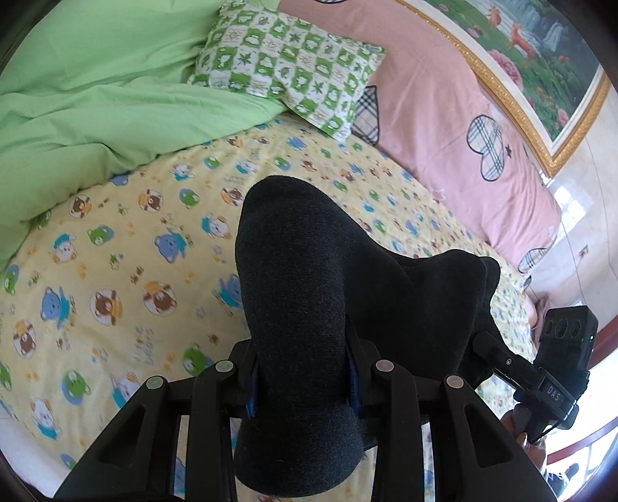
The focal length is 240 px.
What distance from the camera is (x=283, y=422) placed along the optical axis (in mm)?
72

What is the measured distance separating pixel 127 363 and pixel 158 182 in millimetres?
199

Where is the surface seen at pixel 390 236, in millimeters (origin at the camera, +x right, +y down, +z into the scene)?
(151, -41, 395)

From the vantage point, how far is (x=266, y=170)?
330 millimetres

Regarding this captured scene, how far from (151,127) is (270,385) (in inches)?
11.72

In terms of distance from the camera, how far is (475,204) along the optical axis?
22.20 inches

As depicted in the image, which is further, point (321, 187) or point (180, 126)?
point (321, 187)

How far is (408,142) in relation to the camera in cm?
48.2

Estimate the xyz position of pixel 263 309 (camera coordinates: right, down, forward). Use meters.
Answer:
(-0.016, 0.020, 0.094)

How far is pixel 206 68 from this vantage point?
280mm

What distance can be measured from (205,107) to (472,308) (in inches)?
15.77

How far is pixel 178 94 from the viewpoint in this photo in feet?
0.79

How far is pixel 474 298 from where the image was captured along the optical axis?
16.3 centimetres

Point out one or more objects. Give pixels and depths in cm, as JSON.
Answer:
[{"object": "bear-print bedsheet", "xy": [116, 270], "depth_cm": 15.9}, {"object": "dark pants", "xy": [309, 309], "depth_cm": 9.2}]

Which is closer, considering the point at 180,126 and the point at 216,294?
the point at 216,294

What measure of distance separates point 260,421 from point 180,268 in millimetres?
165

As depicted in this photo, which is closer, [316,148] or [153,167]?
[153,167]

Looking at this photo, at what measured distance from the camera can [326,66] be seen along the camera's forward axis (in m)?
0.34
